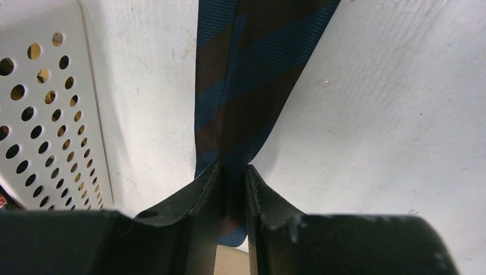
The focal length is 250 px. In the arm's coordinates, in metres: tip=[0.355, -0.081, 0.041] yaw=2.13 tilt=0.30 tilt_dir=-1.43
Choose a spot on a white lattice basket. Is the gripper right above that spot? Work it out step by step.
White lattice basket: at (53, 160)
Going straight down, the gripper lands at: (233, 167)
Gap right in the picture: about -0.120 m
Gap up in the picture: about -0.006 m, after correcting for the viewing angle (in raw pixels, the point is above the landing spot)
Picture right, in the arm's axes = (cos(yaw), sin(yaw)) = (cos(2.13), sin(2.13)) = (-0.531, 0.848)
Picture up, in the arm's axes = (-sin(yaw), cos(yaw)) = (-0.848, -0.531)
Move = gap right * picture right + gap up * picture up = -0.120 * (-0.531, 0.848) + (-0.006) * (-0.848, -0.531) = (0.069, -0.099) m
Goal = tip + move = (0.355, -0.081) + (0.069, -0.099) = (0.424, -0.180) m
Distance to move = sqrt(0.069^2 + (-0.099)^2) = 0.121 m
Lined up (within 0.02 m)? 0.121 >= 0.02, so no
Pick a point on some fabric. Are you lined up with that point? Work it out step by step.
Fabric: at (258, 34)
Going straight down, the gripper lands at: (233, 167)
Gap right in the picture: about 0.006 m
Gap up in the picture: about 0.070 m
Picture right, in the arm's axes = (cos(yaw), sin(yaw)) = (cos(2.13), sin(2.13)) = (-0.531, 0.848)
Picture up, in the arm's axes = (-sin(yaw), cos(yaw)) = (-0.848, -0.531)
Move = gap right * picture right + gap up * picture up = 0.006 * (-0.531, 0.848) + 0.070 * (-0.848, -0.531) = (-0.063, -0.032) m
Goal = tip + move = (0.355, -0.081) + (-0.063, -0.032) = (0.292, -0.113) m
Distance to move = sqrt((-0.063)^2 + (-0.032)^2) = 0.071 m
Lined up (within 0.02 m)? 0.071 >= 0.02, so no
